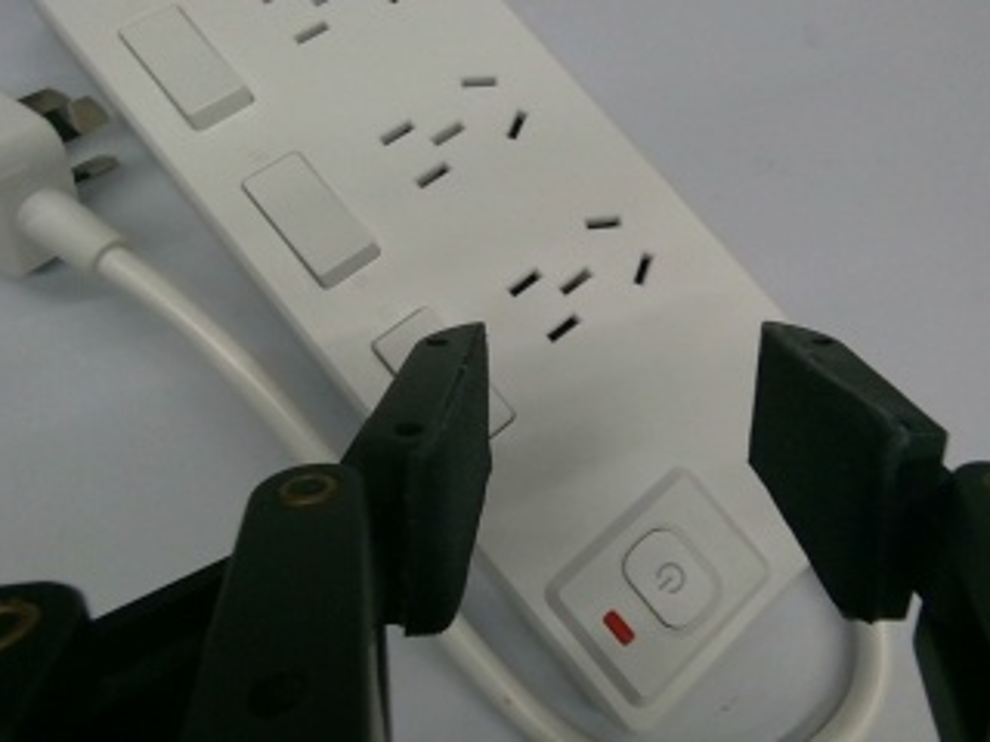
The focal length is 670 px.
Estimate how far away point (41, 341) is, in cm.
14.6
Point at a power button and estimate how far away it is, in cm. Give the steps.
Position in the image: (672, 579)
Edges: (636, 544), (704, 612)
Apparent span = sqrt((704 - 636)^2 + (612 - 544)^2) = 96 px
Actual span: about 1.8 cm
Depth = focal length * actual span / apparent span = 670 * 1.8 / 96 = 12.6 cm
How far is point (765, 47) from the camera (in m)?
0.200
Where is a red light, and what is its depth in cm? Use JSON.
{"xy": [614, 619], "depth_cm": 12.6}
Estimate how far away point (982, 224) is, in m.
0.197
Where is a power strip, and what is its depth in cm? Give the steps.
Position in the image: (425, 193)
Edges: (332, 375), (623, 140)
Apparent span = sqrt((623 - 332)^2 + (375 - 140)^2) = 374 px
Actual span: about 8.3 cm
Depth = focal length * actual span / apparent span = 670 * 8.3 / 374 = 14.9 cm
